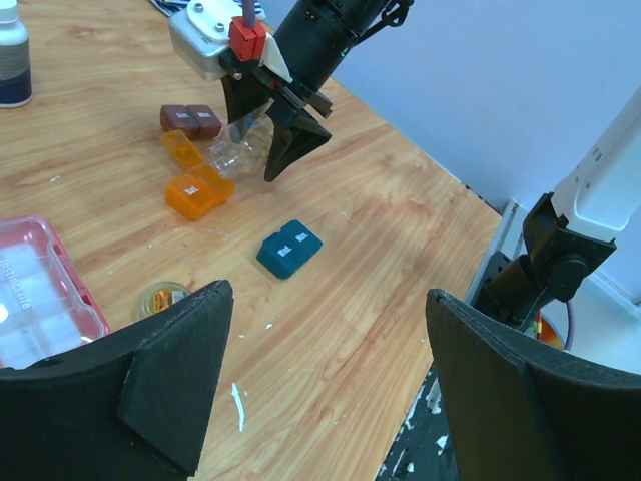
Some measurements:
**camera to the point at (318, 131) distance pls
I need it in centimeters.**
35.2 cm

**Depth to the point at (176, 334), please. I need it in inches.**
3.8 in

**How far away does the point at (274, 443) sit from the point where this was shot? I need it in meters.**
0.271 m

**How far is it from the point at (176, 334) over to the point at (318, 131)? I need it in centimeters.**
28.4 cm

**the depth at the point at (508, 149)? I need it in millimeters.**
705 mm

